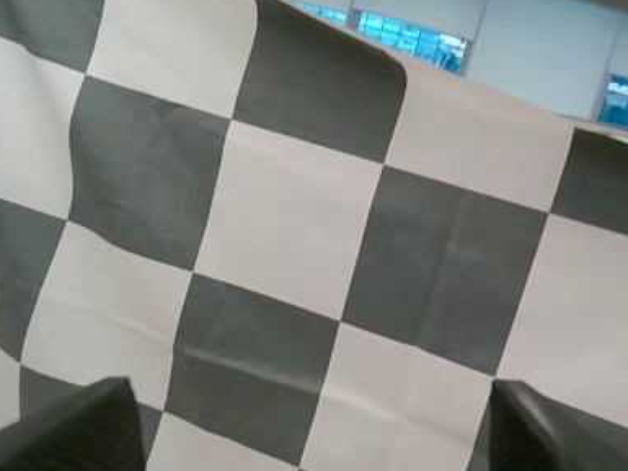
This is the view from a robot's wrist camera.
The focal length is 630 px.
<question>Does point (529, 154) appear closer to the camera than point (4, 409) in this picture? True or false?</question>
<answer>True</answer>
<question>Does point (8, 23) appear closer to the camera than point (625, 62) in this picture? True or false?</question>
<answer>True</answer>
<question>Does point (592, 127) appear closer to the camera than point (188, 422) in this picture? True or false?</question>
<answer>True</answer>
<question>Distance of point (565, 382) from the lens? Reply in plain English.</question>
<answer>Along the camera's viewing axis, point (565, 382) is 0.54 meters out.</answer>
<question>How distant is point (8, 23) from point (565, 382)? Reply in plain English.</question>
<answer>Point (8, 23) lies at a distance from point (565, 382) of about 0.65 meters.</answer>
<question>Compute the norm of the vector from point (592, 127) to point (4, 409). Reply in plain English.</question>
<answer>The direct distance between point (592, 127) and point (4, 409) works out to 0.68 meters.</answer>
